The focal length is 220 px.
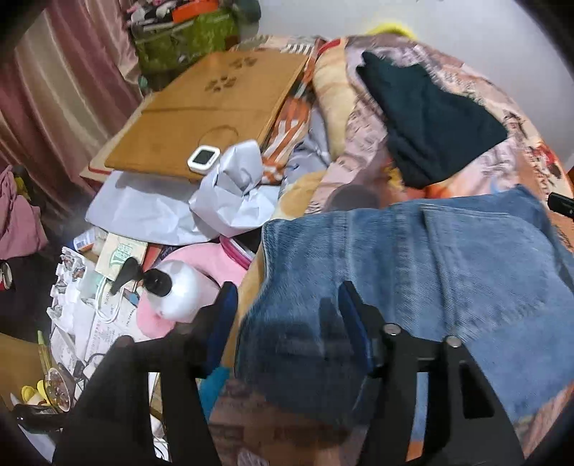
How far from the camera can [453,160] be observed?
23.8 centimetres

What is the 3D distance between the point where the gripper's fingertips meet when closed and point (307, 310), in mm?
21

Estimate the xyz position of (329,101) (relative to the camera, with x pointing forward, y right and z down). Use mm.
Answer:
(337, 73, -231)

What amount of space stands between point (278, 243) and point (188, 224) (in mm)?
240

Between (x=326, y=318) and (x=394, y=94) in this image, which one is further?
(x=394, y=94)

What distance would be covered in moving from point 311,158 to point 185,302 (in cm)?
26.3

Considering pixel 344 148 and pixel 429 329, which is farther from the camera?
pixel 344 148

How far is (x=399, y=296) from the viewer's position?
12.6 cm

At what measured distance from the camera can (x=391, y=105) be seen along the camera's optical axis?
1.013ft

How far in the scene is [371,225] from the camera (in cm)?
16.5

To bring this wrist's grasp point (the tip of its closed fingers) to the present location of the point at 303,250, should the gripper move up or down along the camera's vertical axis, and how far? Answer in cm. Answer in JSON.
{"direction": "up", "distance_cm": 2.1}

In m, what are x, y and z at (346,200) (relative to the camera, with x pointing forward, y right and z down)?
(0.222, 0.061, -0.032)

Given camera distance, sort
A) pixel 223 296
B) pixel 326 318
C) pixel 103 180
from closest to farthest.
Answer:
pixel 223 296, pixel 326 318, pixel 103 180

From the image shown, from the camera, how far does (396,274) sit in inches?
5.36

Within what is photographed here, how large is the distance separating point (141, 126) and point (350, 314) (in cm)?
49.9

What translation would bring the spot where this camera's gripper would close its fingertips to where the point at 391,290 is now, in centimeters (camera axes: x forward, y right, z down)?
(0.1, 6.9, 0.4)

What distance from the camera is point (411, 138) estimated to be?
27.9 cm

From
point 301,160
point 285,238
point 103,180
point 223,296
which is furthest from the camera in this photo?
point 103,180

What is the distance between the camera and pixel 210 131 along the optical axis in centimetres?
32.8

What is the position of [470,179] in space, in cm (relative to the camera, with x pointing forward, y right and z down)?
(20.7, 23.6, -6.8)

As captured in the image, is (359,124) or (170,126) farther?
(170,126)

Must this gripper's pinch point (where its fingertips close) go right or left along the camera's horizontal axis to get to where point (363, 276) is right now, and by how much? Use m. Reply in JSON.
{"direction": "right", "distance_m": 0.053}

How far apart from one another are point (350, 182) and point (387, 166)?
82mm

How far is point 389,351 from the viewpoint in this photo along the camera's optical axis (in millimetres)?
66

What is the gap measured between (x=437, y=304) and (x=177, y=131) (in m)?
0.43

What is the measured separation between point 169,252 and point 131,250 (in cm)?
9.4

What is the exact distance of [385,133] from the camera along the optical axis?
0.30m
